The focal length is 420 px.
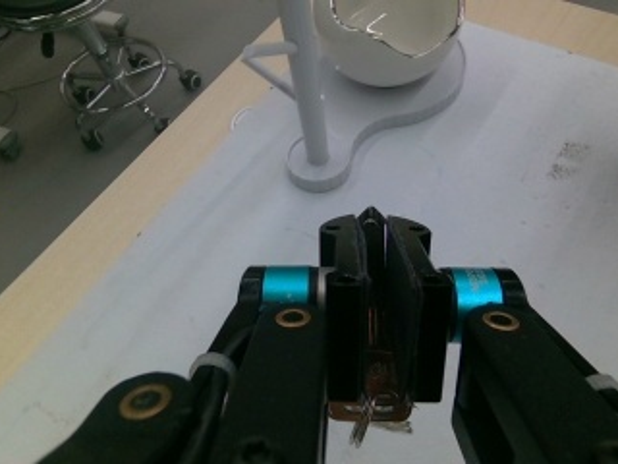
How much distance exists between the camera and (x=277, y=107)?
43.0cm

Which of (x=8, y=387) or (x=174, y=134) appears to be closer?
(x=8, y=387)

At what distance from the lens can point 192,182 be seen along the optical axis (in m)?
0.395

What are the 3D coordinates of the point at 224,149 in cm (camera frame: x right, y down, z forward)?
(-8.1, -8.0, 41.1)

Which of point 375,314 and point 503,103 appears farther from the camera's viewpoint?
point 503,103

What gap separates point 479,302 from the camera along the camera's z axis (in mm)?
79

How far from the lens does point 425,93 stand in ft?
1.319

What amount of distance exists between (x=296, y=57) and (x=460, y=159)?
7.34 inches

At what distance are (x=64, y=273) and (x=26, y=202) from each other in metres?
1.053

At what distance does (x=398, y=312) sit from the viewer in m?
0.090

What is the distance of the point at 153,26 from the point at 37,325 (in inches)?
60.45

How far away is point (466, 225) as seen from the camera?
1.131 feet

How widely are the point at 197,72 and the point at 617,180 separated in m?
1.354

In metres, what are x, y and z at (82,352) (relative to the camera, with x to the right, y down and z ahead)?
(-0.173, 0.092, 0.328)

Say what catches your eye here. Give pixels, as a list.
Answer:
- keys (375, 418)

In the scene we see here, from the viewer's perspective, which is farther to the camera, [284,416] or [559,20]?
[559,20]

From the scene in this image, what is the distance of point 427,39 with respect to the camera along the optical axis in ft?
1.270

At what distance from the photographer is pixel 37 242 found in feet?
3.825
